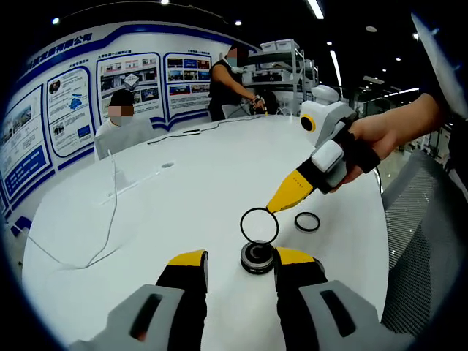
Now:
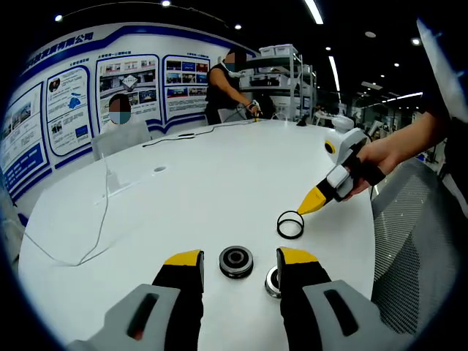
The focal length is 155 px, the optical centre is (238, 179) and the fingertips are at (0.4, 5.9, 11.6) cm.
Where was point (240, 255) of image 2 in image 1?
[262, 249]
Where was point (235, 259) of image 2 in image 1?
[257, 254]
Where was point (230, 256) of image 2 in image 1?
[252, 251]
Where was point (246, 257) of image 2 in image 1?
[269, 252]
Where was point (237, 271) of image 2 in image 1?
[259, 266]
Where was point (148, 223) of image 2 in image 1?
[159, 221]
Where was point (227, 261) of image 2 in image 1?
[250, 256]
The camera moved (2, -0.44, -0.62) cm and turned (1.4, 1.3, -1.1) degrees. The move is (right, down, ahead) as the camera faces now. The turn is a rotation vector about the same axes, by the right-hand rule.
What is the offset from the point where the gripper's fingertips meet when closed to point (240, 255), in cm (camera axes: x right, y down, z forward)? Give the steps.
In image 1: (262, 249)
Lens distortion: too large to triangulate
Estimated depth ≈ 17.6 cm
Right of the camera ≈ 0.2 cm
Down from the camera ≈ 9.5 cm
Offset = (right, down, depth) - fingertips = (0.2, 9.5, 17.6) - (0.4, 5.9, 11.6) = (-0.2, 3.6, 6.0) cm
Would the fingertips close on that exact spot? no
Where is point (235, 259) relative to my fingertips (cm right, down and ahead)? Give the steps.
In image 1: (257, 254)
Lens distortion: too large to triangulate
Estimated depth ≈ 17.0 cm
Right of the camera ≈ -0.4 cm
Down from the camera ≈ 9.8 cm
Offset = (right, down, depth) - fingertips = (-0.4, 9.8, 17.0) - (0.4, 5.9, 11.6) = (-0.8, 3.9, 5.4) cm
Would the fingertips close on that exact spot? no
